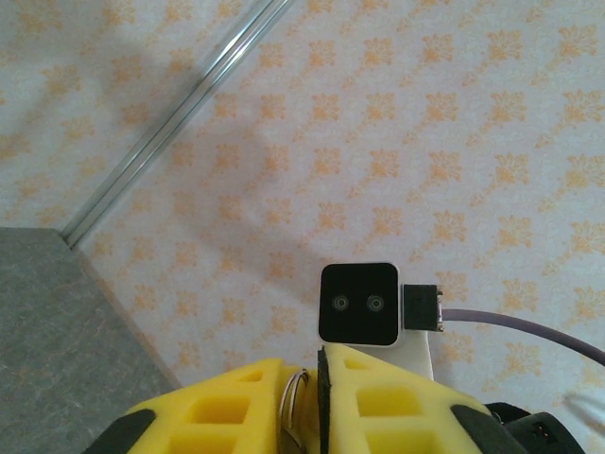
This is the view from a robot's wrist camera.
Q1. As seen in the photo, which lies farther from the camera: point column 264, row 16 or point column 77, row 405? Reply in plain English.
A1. Point column 264, row 16.

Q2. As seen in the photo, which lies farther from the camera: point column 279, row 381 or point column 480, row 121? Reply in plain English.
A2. Point column 480, row 121.

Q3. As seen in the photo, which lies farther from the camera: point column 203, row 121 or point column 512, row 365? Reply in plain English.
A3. Point column 203, row 121.

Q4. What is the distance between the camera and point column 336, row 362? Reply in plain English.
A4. 8.2 centimetres from the camera.

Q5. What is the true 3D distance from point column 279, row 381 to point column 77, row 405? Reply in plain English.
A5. Straight line: 54.1 centimetres.

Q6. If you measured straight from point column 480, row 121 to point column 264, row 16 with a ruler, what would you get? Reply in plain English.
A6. I get 40.9 centimetres.

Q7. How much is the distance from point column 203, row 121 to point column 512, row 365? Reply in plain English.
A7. Around 65.8 centimetres.

